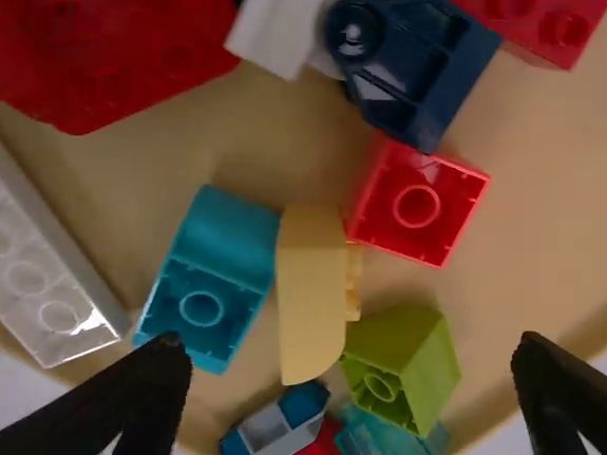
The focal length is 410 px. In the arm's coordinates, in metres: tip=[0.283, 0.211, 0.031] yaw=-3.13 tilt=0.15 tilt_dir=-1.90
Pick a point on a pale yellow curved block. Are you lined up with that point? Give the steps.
Pale yellow curved block: pixel (310, 291)
Spot straight below the gripper: (344, 297)
Offset right in the image ≈ -0.009 m
Offset up in the image ≈ 0.002 m
Image right, in the arm's axes = (cos(yaw), sin(yaw)) = (cos(-3.13), sin(-3.13)) = (-1.000, -0.012)
Image up, in the arm's axes = (-sin(yaw), cos(yaw)) = (0.012, -1.000)
Move = offset right × image right + offset up × image up = -0.009 × (-1.000, -0.012) + 0.002 × (0.012, -1.000) = (0.009, -0.002) m
New position = tip + move = (0.283, 0.211) + (0.009, -0.002) = (0.292, 0.209) m
Distance to move = √(0.009² + (-0.002)²) = 0.009 m
Lined up (within 0.02 m)? 0.009 < 0.02, so yes
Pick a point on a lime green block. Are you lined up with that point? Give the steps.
Lime green block: pixel (408, 361)
Spot straight below the gripper: (344, 297)
Offset right in the image ≈ 0.022 m
Offset up in the image ≈ -0.030 m
Image right, in the arm's axes = (cos(yaw), sin(yaw)) = (cos(-3.13), sin(-3.13)) = (-1.000, -0.012)
Image up, in the arm's axes = (-sin(yaw), cos(yaw)) = (0.012, -1.000)
Move = offset right × image right + offset up × image up = 0.022 × (-1.000, -0.012) + (-0.030) × (0.012, -1.000) = (-0.022, 0.030) m
New position = tip + move = (0.283, 0.211) + (-0.022, 0.030) = (0.261, 0.241) m
Distance to move = √((-0.022)² + 0.030²) = 0.037 m
Lined up (within 0.02 m)? 0.037 ≥ 0.02, so no
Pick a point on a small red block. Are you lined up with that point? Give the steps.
Small red block: pixel (418, 208)
Spot straight below the gripper: (344, 297)
Offset right in the image ≈ 0.024 m
Offset up in the image ≈ 0.022 m
Image right, in the arm's axes = (cos(yaw), sin(yaw)) = (cos(-3.13), sin(-3.13)) = (-1.000, -0.012)
Image up, in the arm's axes = (-sin(yaw), cos(yaw)) = (0.012, -1.000)
Move = offset right × image right + offset up × image up = 0.024 × (-1.000, -0.012) + 0.022 × (0.012, -1.000) = (-0.024, -0.022) m
New position = tip + move = (0.283, 0.211) + (-0.024, -0.022) = (0.259, 0.189) m
Distance to move = √((-0.024)² + (-0.022)²) = 0.033 m
Lined up (within 0.02 m)? 0.033 ≥ 0.02, so no
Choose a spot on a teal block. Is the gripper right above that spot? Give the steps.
Teal block: pixel (207, 280)
Spot straight below the gripper: (344, 297)
Offset right in the image ≈ -0.042 m
Offset up in the image ≈ -0.001 m
Image right, in the arm's axes = (cos(yaw), sin(yaw)) = (cos(-3.13), sin(-3.13)) = (-1.000, -0.012)
Image up, in the arm's axes = (-sin(yaw), cos(yaw)) = (0.012, -1.000)
Move = offset right × image right + offset up × image up = -0.042 × (-1.000, -0.012) + (-0.001) × (0.012, -1.000) = (0.042, 0.002) m
New position = tip + move = (0.283, 0.211) + (0.042, 0.002) = (0.325, 0.213) m
Distance to move = √(0.042² + 0.002²) = 0.042 m
Lined up (within 0.02 m)? 0.042 ≥ 0.02, so no
